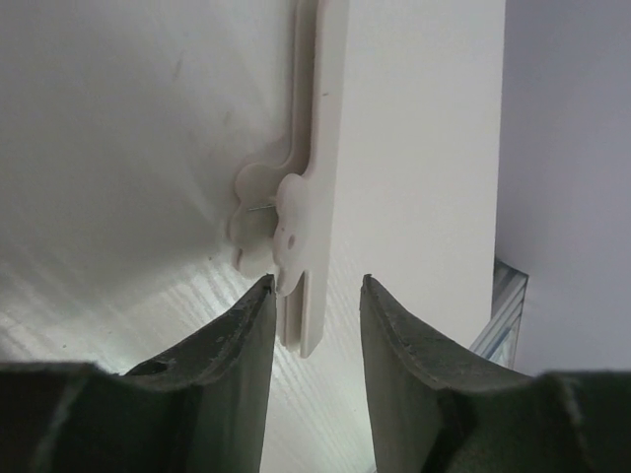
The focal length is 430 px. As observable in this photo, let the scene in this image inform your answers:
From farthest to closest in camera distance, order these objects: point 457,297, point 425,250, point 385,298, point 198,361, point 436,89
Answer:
point 457,297
point 425,250
point 436,89
point 385,298
point 198,361

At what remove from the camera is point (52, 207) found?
0.359 feet

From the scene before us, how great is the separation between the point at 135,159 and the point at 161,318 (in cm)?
5.7

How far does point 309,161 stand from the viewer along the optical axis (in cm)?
16.1

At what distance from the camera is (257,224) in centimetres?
15.8

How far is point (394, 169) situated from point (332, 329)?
9.0 centimetres

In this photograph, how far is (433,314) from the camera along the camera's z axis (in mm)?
318

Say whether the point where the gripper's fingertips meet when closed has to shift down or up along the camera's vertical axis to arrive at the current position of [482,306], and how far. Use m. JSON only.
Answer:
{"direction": "down", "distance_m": 0.049}

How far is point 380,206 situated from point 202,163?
104 millimetres

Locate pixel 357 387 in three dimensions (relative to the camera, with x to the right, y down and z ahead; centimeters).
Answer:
(2.7, 9.9, 27.7)

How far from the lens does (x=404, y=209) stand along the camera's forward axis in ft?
0.757

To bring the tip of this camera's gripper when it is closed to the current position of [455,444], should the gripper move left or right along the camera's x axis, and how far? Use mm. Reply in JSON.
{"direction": "right", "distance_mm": 17}

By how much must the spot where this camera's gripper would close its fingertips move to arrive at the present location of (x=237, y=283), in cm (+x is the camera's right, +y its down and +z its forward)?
(-3.1, 0.1, 1.6)

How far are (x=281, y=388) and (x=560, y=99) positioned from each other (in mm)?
267

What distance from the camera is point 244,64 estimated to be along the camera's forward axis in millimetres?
131

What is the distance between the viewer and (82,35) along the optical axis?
9.9 centimetres

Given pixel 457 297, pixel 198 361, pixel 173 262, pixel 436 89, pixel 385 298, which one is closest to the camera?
pixel 198 361

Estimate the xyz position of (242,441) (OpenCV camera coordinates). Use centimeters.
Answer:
(-1.4, 3.9, 8.0)

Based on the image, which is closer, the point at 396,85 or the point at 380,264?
the point at 396,85

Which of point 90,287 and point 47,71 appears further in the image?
point 90,287

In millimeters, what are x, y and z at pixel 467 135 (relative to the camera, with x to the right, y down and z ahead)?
(89, -59, 248)

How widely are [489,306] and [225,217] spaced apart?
33.8 centimetres

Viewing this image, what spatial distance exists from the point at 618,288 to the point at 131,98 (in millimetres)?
423

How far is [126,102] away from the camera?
4.41 inches

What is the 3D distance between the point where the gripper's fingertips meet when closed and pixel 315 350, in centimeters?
8.6

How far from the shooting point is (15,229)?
0.346 feet

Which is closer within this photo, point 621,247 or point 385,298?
point 385,298
